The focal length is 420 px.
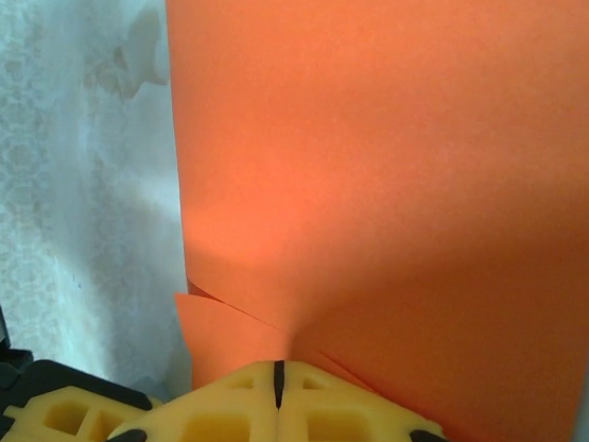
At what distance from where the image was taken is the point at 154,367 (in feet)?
0.504

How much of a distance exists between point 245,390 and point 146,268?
89 mm

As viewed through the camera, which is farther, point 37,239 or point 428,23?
point 37,239

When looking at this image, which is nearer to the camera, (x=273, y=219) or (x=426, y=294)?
(x=426, y=294)

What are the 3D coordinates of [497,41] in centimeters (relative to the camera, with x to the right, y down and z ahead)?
(2.8, -2.4, 5.8)

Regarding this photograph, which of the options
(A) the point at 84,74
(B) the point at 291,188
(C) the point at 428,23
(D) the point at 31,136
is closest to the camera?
(C) the point at 428,23

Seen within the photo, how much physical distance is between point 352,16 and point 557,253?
0.165 feet

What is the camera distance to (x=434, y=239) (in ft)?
0.221

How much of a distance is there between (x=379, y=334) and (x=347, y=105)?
0.138ft

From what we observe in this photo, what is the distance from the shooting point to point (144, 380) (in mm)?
161

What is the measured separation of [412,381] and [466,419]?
0.033 feet

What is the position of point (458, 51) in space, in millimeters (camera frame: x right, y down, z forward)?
(24, -25, 61)

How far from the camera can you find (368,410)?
0.227ft

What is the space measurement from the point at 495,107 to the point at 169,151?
99 millimetres

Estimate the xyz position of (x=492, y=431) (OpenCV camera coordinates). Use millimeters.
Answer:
(31, 33, 65)

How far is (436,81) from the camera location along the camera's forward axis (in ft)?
0.210

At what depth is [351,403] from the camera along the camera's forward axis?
71 mm

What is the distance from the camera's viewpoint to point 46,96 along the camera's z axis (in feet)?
0.762

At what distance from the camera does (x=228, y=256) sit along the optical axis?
10.8cm

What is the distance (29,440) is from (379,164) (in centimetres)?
11.3

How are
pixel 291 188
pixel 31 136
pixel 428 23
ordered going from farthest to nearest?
1. pixel 31 136
2. pixel 291 188
3. pixel 428 23

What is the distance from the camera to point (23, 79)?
0.268 metres

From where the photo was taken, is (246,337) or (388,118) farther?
(246,337)
